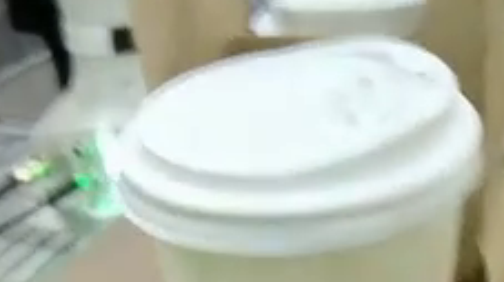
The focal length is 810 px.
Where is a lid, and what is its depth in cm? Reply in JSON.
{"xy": [327, 145], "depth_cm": 16.9}
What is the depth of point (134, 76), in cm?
71.2
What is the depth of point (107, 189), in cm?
75.0
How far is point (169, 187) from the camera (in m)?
0.172
